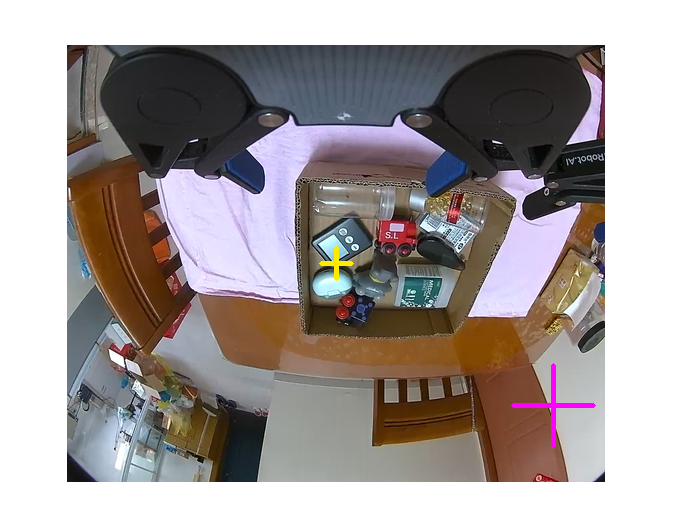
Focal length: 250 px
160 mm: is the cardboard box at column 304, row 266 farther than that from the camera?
yes
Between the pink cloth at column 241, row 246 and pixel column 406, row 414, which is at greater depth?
pixel column 406, row 414
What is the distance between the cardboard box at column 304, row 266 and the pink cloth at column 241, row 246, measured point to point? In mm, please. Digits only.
121
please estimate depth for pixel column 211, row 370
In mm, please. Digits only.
2116
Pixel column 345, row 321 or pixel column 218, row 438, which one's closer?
pixel column 345, row 321
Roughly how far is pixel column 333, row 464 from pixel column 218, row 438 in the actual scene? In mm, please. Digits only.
2253
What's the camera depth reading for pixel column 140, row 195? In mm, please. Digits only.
339
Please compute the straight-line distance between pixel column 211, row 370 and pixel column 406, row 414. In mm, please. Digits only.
2248
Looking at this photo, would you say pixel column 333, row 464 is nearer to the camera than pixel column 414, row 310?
no
